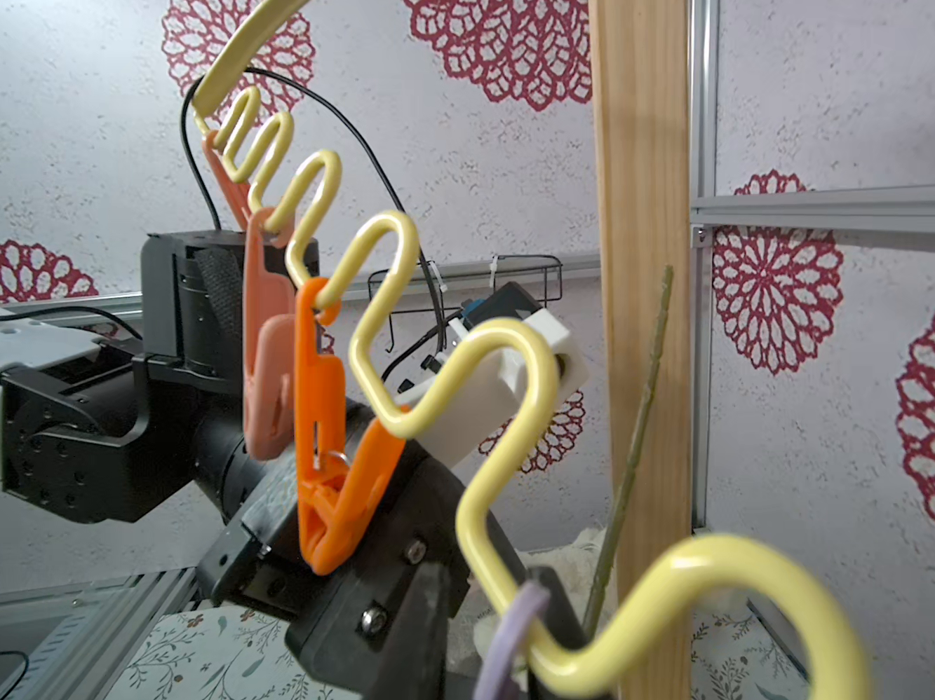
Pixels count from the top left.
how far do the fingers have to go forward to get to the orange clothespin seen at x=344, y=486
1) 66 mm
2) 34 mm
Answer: 2
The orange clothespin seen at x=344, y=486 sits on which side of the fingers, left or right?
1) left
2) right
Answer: 1
